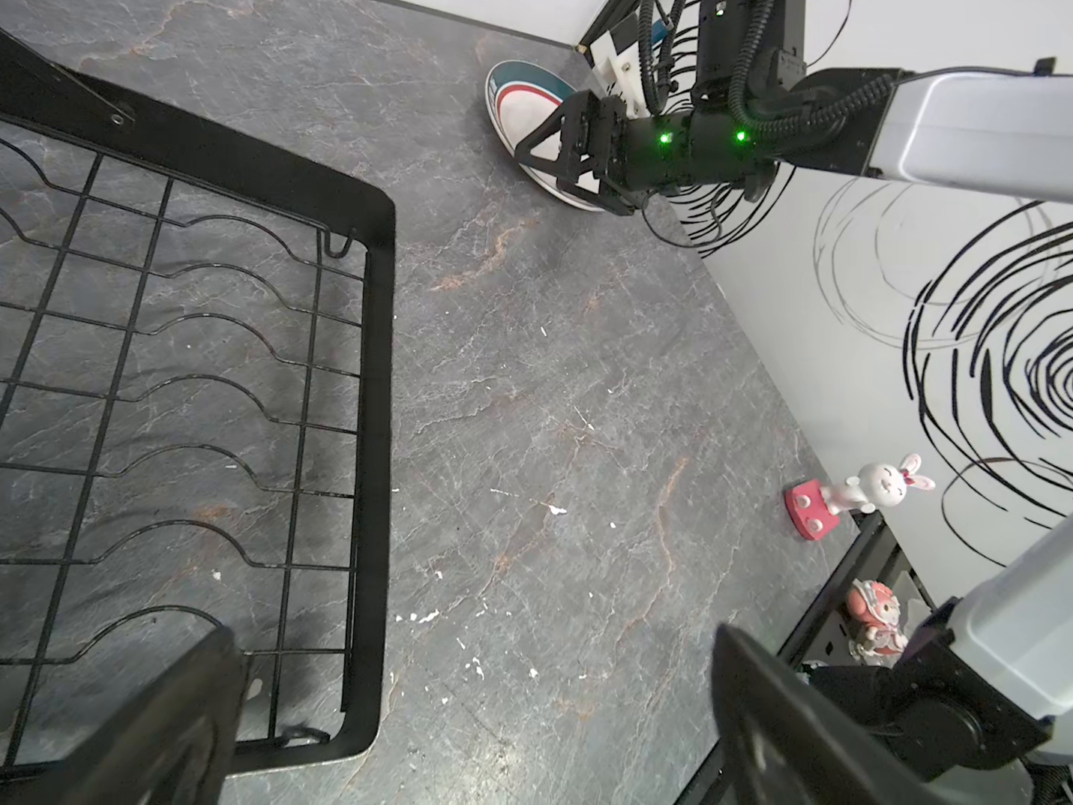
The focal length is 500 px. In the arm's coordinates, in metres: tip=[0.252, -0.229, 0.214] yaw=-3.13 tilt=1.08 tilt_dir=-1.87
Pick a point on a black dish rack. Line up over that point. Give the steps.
Black dish rack: at (82, 293)
Where the gripper would land: (265, 673)
Error right in the image: about -0.126 m
Error up in the image: about 0.164 m
Image right, in the arm's axes = (cos(yaw), sin(yaw)) = (cos(-3.13), sin(-3.13)) = (-1.000, -0.012)
Image up, in the arm's axes = (-sin(yaw), cos(yaw)) = (0.012, -1.000)
Move = error right * image right + error up * image up = -0.126 * (-1.000, -0.012) + 0.164 * (0.012, -1.000) = (0.128, -0.162) m
New position = tip + move = (0.252, -0.229) + (0.128, -0.162) = (0.380, -0.391) m
Length of the move = sqrt(0.128^2 + (-0.162)^2) = 0.206 m
Lined up before moving (within 0.02 m)? 0.206 >= 0.02, so no
